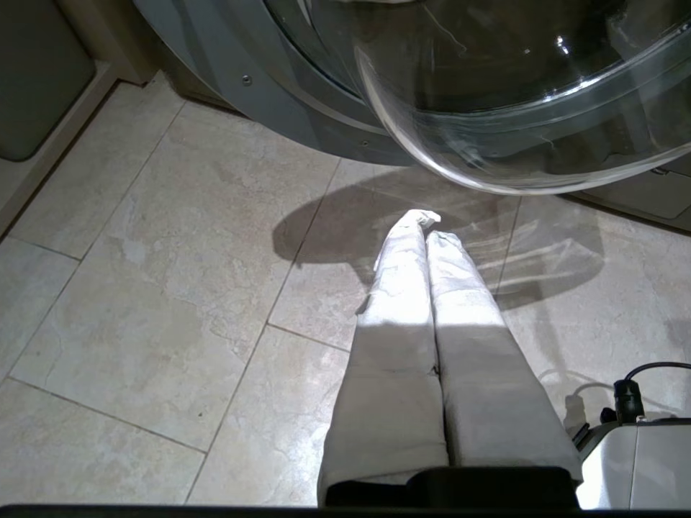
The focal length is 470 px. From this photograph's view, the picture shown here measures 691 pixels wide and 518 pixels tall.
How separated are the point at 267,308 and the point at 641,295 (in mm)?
615

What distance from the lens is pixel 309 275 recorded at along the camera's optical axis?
77.8 cm

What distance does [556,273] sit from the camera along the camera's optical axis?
0.759 meters

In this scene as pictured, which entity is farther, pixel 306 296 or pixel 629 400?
pixel 306 296

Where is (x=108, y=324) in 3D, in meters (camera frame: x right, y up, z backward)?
(-0.373, -0.105, -0.762)

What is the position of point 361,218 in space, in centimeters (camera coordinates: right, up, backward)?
(2.9, 7.0, -81.8)

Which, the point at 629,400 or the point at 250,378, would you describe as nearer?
the point at 629,400

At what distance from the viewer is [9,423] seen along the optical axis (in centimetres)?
71.3

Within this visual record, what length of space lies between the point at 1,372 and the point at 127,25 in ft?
1.952

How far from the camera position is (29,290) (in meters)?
0.796

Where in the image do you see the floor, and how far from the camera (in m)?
[135, 288], 0.784 m

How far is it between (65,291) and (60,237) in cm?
10.2

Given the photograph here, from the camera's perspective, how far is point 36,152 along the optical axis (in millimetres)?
860

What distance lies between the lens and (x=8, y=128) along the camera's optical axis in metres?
0.793

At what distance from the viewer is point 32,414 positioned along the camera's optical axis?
0.716 m

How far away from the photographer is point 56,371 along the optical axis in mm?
738

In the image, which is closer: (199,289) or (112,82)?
(199,289)

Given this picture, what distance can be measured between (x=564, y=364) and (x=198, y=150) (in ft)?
2.425
